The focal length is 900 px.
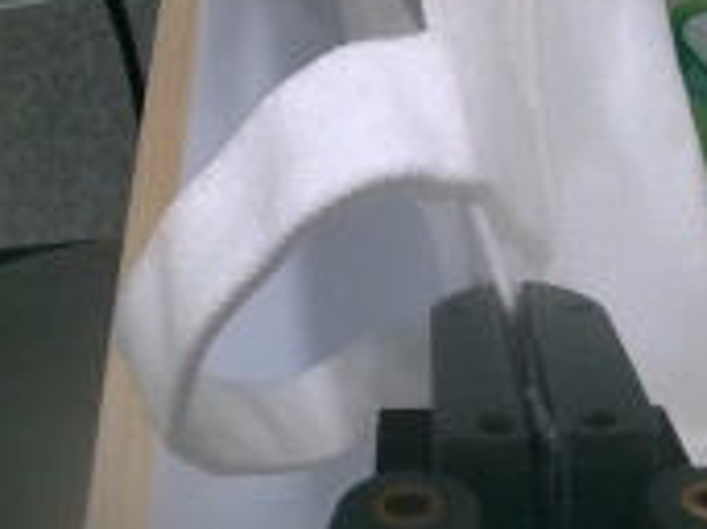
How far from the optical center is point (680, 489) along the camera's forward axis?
69 mm

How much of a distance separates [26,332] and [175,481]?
0.167 meters

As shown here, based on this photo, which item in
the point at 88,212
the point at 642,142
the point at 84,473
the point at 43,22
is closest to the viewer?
the point at 642,142

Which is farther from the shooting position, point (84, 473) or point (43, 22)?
point (43, 22)

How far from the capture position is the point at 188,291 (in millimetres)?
97

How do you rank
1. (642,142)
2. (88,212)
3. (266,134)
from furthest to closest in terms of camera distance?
(88,212), (642,142), (266,134)

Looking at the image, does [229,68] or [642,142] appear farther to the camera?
[229,68]

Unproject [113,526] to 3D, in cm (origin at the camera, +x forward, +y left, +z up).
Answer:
(25.3, 6.6, -7.3)

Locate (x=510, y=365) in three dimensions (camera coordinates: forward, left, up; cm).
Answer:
(9.0, -1.6, -1.0)

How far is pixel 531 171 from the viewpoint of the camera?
12.6 cm

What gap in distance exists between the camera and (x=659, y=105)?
0.517 feet

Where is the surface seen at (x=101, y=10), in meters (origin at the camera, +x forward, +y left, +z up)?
(1.347, 0.359, 0.365)

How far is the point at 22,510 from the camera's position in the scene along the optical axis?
362 mm

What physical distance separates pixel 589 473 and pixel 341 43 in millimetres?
272

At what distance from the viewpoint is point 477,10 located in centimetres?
13.6

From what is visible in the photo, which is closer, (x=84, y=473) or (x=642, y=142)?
(x=642, y=142)

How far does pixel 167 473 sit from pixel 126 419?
2.5 centimetres

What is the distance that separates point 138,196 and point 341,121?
0.771 feet

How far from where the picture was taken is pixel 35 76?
1304 millimetres

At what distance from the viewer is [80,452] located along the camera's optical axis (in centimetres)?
36.7

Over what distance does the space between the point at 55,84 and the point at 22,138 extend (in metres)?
0.096

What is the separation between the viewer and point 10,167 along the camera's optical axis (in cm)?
122.6

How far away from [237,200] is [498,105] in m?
0.047
